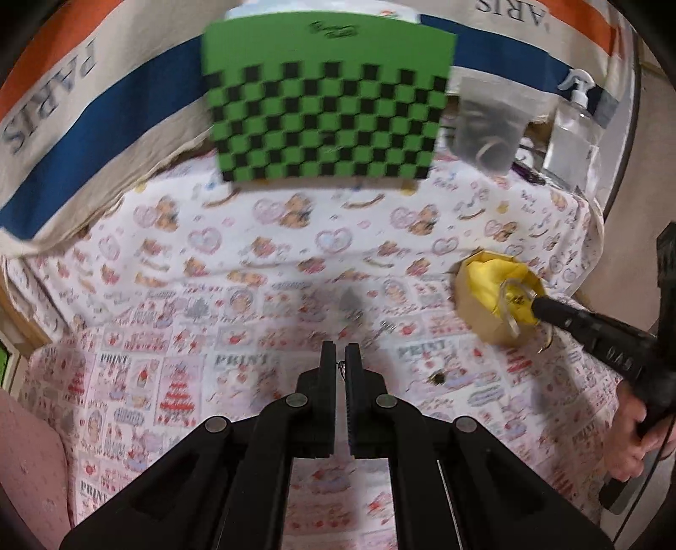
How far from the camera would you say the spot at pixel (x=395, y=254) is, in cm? 28.6
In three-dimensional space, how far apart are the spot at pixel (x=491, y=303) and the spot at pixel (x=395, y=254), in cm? 12.0
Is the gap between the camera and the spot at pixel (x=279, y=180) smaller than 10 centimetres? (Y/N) N
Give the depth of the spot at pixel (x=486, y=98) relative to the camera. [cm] 18.3
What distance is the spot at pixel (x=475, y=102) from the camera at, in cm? 19.9
